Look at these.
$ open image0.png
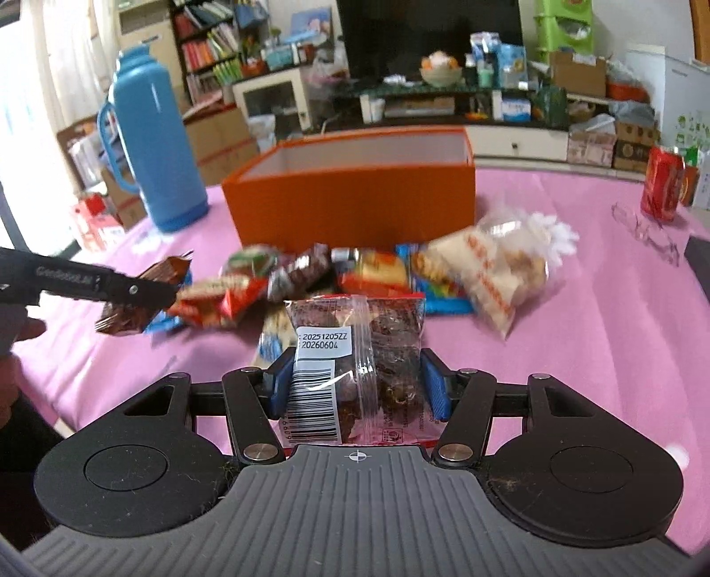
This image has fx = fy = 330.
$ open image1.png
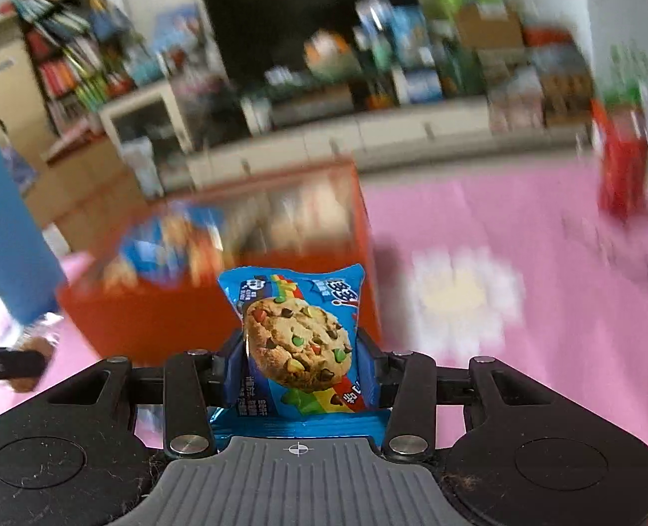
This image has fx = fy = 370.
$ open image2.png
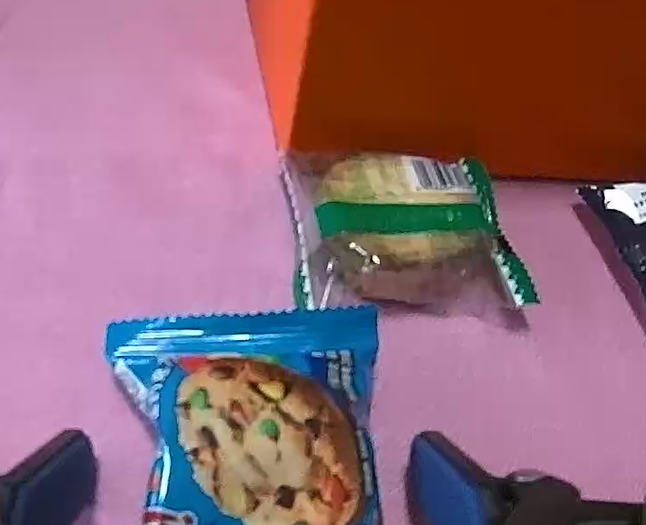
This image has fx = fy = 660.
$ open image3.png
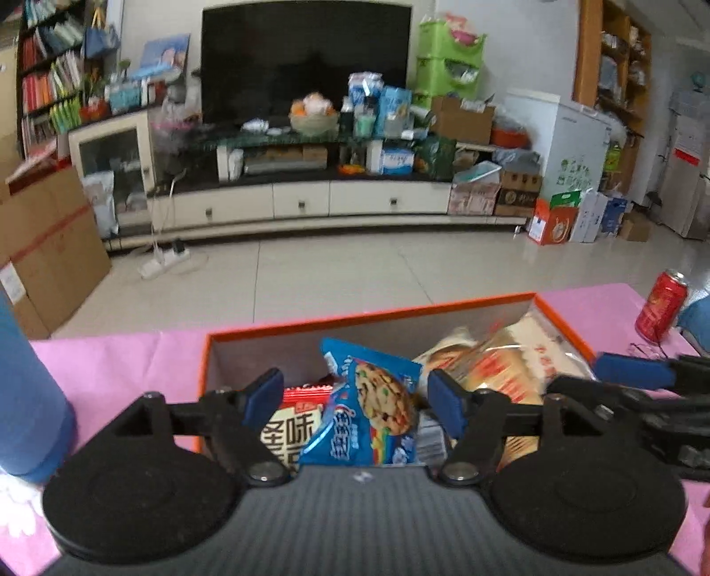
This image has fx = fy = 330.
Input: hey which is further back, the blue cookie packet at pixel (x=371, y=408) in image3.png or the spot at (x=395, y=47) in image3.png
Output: The spot at (x=395, y=47) in image3.png
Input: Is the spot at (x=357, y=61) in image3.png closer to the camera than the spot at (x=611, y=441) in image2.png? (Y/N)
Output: N
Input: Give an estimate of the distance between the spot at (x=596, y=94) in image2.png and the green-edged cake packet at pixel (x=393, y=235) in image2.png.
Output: ~10 centimetres
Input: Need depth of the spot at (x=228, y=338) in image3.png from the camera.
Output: ~22 centimetres
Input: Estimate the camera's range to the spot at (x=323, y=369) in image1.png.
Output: ~12 centimetres
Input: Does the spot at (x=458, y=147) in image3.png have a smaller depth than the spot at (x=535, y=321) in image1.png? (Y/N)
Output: N
